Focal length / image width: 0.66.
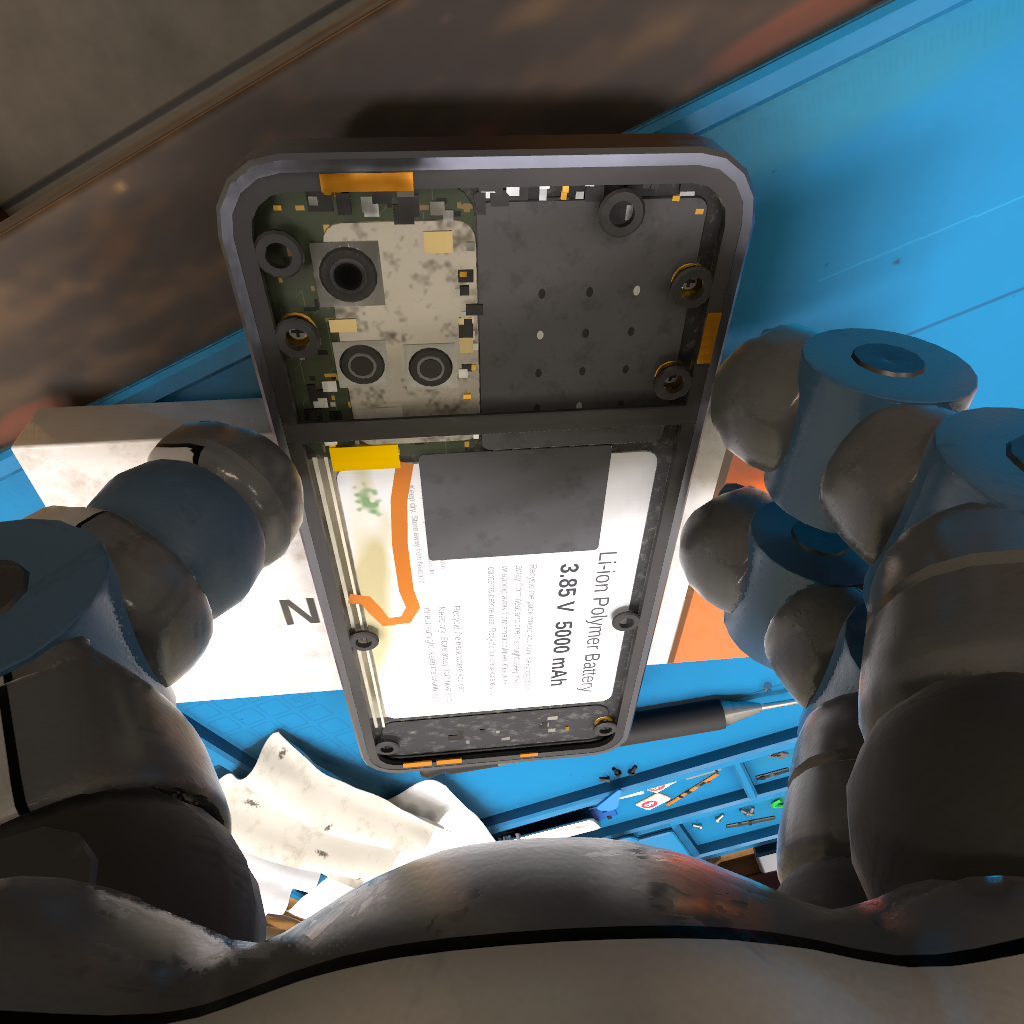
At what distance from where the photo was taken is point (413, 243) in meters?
0.10

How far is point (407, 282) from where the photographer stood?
10.4 cm

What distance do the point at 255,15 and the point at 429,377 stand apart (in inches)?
31.30

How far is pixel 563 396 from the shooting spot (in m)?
0.12

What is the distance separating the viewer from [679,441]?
0.13 m

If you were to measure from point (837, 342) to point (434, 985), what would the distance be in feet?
0.30

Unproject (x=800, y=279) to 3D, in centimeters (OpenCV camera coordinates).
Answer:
(5.5, -4.4, 13.1)

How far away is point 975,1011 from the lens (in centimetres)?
3.5

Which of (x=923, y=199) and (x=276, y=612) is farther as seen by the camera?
(x=276, y=612)

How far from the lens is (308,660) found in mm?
173

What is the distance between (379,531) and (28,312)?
74mm

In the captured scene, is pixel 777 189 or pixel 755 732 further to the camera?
pixel 755 732

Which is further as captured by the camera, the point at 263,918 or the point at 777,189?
the point at 777,189

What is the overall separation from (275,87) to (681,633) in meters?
0.15

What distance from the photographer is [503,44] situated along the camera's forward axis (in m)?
0.10

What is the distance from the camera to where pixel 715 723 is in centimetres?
22.4

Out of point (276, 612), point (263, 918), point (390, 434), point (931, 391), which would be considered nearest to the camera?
point (263, 918)

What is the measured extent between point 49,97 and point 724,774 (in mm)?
912

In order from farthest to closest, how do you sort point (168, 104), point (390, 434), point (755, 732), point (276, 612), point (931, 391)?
point (168, 104) > point (755, 732) > point (276, 612) > point (390, 434) > point (931, 391)

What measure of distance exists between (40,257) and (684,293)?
0.359 ft

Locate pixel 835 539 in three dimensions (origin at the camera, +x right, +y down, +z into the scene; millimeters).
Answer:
(50, 4, 107)

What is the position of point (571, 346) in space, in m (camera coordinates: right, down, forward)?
(0.010, -0.027, 0.113)

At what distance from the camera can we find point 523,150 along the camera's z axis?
91mm
